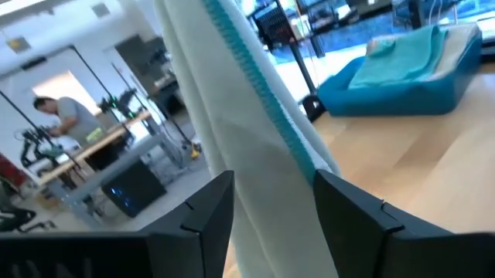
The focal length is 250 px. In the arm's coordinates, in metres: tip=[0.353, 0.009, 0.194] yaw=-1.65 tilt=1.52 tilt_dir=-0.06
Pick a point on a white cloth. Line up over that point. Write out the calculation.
White cloth: at (270, 192)
Going straight down, the gripper lands at: (280, 201)
Error right in the picture ≈ -0.002 m
Error up in the picture ≈ 0.003 m
Picture right, in the arm's axes = (cos(yaw), sin(yaw)) = (cos(-1.65), sin(-1.65)) = (-0.079, -0.997)
Picture up, in the arm's axes = (-sin(yaw), cos(yaw)) = (0.997, -0.079)
Move = error right × picture right + error up × picture up = -0.002 × (-0.079, -0.997) + 0.003 × (0.997, -0.079) = (0.003, 0.002) m
Goal = tip + move = (0.353, 0.009) + (0.003, 0.002) = (0.356, 0.011) m
Length of the move = √(0.003² + 0.002²) = 0.004 m
Already lined up (within 0.02 m)? 0.004 < 0.02, so yes
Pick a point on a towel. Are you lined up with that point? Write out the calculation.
Towel: at (272, 208)
Going straight down, the gripper lands at: (280, 201)
Error right in the picture ≈ -0.005 m
Error up in the picture ≈ 0.002 m
Picture right, in the arm's axes = (cos(yaw), sin(yaw)) = (cos(-1.65), sin(-1.65)) = (-0.079, -0.997)
Picture up, in the arm's axes = (-sin(yaw), cos(yaw)) = (0.997, -0.079)
Move = error right × picture right + error up × picture up = -0.005 × (-0.079, -0.997) + 0.002 × (0.997, -0.079) = (0.002, 0.005) m
Goal = tip + move = (0.353, 0.009) + (0.002, 0.005) = (0.355, 0.014) m
Length of the move = √(0.002² + 0.005²) = 0.005 m
Lined up (within 0.02 m)? 0.005 < 0.02, so yes
